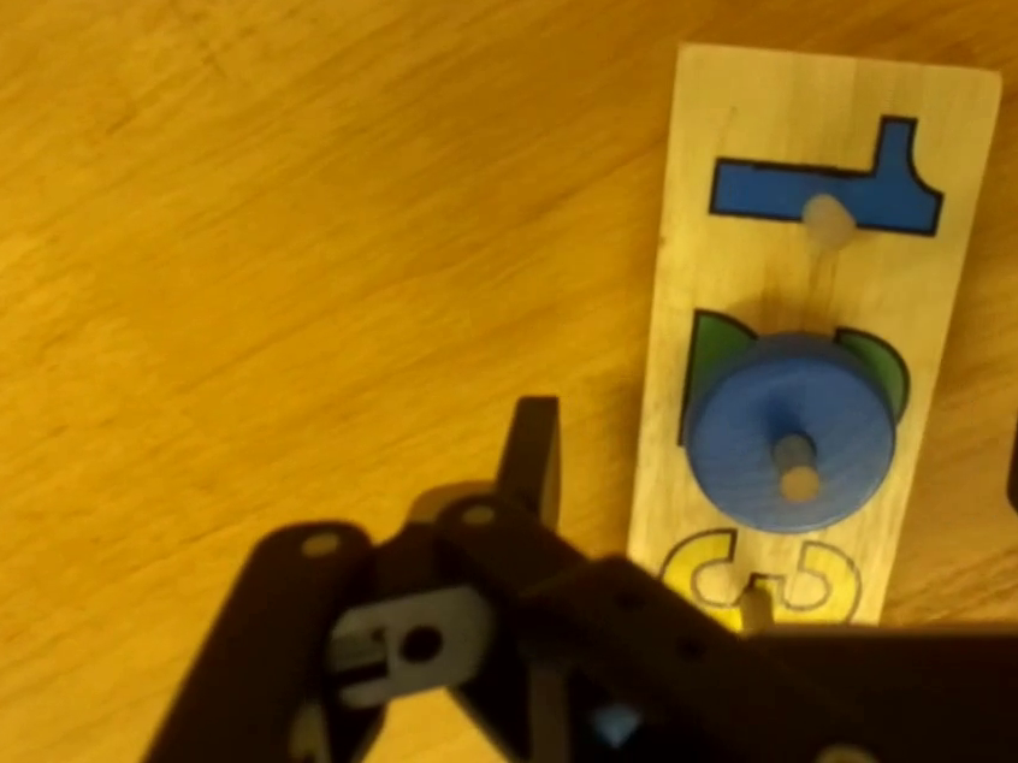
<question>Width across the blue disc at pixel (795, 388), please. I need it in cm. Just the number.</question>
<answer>3.8</answer>
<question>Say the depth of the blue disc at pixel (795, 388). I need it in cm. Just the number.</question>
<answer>15.5</answer>
